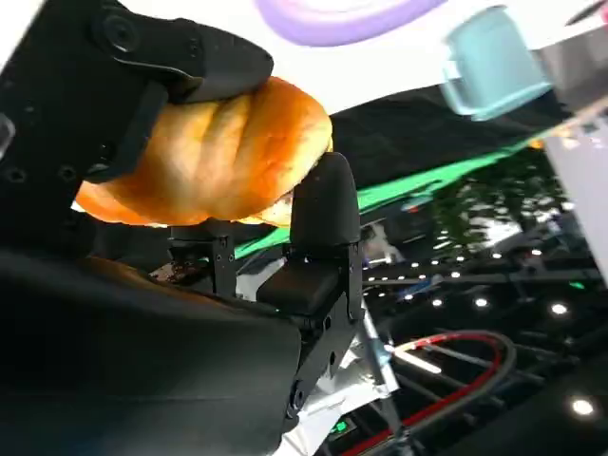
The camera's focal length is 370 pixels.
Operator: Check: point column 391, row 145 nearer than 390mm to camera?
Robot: No
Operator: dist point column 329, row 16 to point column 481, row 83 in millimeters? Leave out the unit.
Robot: 205
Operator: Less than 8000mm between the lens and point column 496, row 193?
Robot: Yes
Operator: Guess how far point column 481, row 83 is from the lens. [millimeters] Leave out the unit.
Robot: 378
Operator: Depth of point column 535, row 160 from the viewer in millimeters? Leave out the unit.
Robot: 3734
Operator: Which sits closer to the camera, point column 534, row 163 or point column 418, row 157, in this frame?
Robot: point column 418, row 157
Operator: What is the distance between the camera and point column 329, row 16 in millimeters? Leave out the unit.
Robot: 254
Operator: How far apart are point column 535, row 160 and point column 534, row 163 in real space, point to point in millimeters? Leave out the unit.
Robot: 38
